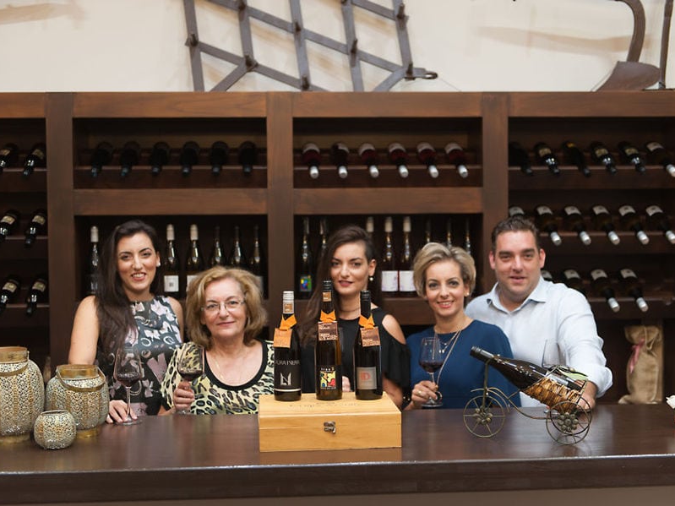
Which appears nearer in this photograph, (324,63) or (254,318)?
(254,318)

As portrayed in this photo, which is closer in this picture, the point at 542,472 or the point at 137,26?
the point at 542,472

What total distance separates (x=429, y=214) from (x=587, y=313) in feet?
4.09

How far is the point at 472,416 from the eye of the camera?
2.02 metres

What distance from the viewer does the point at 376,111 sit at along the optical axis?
3.56 m

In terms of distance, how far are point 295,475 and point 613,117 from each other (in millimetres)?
2881

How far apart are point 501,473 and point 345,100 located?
2273 millimetres

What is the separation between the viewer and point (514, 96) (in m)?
3.61

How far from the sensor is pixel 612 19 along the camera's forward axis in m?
4.06

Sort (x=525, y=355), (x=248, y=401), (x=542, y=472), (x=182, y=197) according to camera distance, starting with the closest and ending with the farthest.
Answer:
(x=542, y=472) → (x=248, y=401) → (x=525, y=355) → (x=182, y=197)

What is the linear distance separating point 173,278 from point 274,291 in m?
0.50

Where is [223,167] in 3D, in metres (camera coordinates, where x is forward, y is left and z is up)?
(3.66, 0.55, 0.41)

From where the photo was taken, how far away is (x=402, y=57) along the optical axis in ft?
12.7

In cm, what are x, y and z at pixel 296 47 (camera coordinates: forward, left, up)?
(387, 21, 104)

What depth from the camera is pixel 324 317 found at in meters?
2.00

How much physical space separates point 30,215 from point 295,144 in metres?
1.36

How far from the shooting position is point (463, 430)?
1929 mm

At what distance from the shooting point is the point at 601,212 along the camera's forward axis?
384cm

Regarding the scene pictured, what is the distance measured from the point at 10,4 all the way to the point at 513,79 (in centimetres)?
264

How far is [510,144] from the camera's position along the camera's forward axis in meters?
3.89

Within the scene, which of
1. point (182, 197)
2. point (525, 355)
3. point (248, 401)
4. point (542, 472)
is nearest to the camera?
point (542, 472)

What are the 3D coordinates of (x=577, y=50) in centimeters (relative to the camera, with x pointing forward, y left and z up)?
(407, -129, 109)
